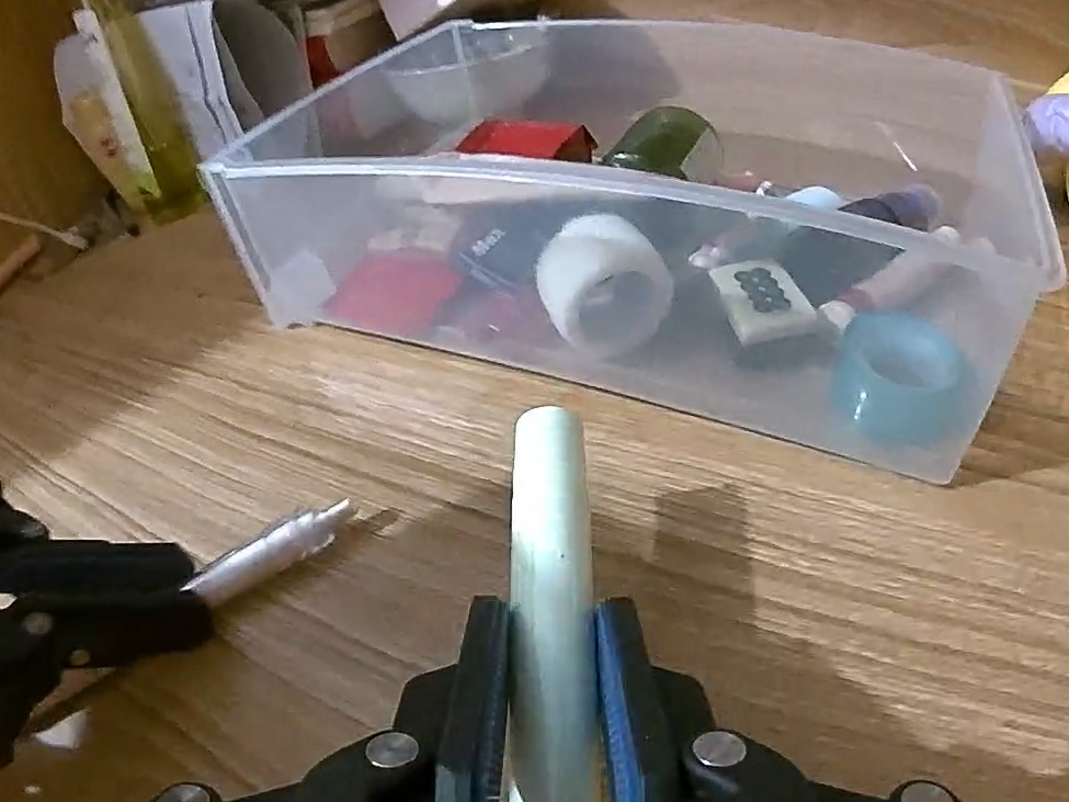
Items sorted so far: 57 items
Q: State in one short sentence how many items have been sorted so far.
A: So far, 57 items have been sorted.
Q: In this picture, how far from the camera is the pale green tube at (552, 603)? Roughly is fine.
A: 118 millimetres
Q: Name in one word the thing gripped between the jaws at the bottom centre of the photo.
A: Tube
Q: I'm about to grab the white tape roll at (604, 280). How wide is it? Roughly is fine.
A: 37 millimetres
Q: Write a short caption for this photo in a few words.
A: Robot gripper near a clear plastic bin
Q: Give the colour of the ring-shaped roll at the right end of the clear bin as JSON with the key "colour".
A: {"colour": "light blue"}
